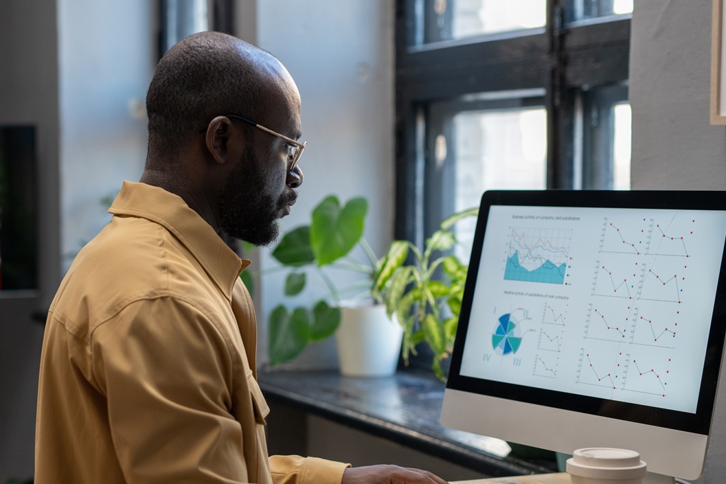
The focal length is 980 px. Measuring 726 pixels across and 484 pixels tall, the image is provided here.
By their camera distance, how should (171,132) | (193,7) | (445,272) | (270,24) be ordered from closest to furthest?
(171,132) < (445,272) < (270,24) < (193,7)

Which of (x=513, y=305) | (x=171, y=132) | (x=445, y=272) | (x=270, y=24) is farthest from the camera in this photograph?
(x=270, y=24)

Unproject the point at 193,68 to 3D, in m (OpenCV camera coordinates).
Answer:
(-0.20, -0.21, 1.16)

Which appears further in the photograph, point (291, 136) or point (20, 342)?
point (20, 342)

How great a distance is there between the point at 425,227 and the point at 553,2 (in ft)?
2.55

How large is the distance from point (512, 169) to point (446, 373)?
1.79 feet

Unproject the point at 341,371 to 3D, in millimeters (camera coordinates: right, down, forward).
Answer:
(-60, 355, 2668)

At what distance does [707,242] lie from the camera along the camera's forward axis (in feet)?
4.00

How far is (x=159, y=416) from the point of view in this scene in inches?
36.3

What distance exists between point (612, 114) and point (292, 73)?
0.99 meters

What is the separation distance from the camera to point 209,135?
3.72ft

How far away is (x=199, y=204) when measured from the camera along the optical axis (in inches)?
45.9

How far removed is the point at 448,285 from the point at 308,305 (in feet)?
1.48

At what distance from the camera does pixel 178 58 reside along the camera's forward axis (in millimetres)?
1174

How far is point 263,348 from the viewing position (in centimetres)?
277

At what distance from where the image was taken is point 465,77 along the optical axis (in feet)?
8.17

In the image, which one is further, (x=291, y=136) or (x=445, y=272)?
(x=445, y=272)

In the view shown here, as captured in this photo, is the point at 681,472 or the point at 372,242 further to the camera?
the point at 372,242

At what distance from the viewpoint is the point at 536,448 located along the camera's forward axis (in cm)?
166

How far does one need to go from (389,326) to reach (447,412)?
115cm

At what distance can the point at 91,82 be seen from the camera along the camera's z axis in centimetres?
351

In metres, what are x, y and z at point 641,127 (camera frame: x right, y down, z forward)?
(0.46, -0.19, 1.60)

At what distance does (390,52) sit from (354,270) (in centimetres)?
65
